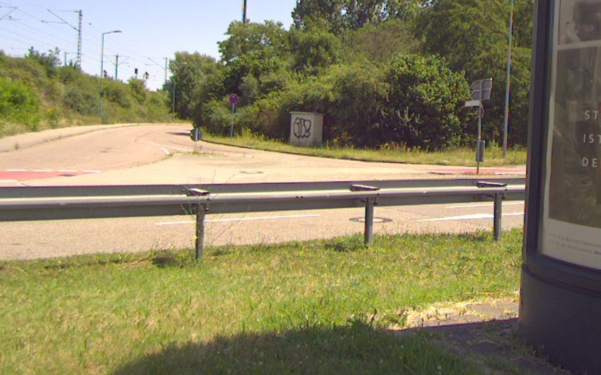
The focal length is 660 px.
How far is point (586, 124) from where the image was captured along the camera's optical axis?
352 centimetres

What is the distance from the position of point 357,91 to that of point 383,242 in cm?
3103

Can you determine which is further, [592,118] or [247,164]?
[247,164]

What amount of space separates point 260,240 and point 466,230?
2.87 metres

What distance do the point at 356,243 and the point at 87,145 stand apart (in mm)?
24892

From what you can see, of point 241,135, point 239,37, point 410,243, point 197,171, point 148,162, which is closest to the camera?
point 410,243

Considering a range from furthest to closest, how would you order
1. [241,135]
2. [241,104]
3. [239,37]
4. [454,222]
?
[239,37] > [241,104] > [241,135] > [454,222]

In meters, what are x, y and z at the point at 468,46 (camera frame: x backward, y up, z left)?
(-40.67, 8.63, -10.74)

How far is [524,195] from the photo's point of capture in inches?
155

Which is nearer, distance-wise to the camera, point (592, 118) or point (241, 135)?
point (592, 118)

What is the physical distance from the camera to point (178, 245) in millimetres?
8678

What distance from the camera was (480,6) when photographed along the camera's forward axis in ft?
137

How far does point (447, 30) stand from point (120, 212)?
40.8 m

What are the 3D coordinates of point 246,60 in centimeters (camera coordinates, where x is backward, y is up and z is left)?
(-5029, 939, 406)

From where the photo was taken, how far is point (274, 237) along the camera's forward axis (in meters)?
9.34

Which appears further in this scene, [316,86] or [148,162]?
[316,86]

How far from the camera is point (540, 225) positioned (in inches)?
151

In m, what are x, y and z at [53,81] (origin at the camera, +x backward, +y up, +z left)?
(-61.92, 9.49, 22.52)

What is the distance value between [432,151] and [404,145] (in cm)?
167

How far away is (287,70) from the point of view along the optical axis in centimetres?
4788

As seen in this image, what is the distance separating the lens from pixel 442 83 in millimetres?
37259

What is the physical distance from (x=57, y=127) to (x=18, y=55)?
83.7ft

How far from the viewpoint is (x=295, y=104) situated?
42860mm
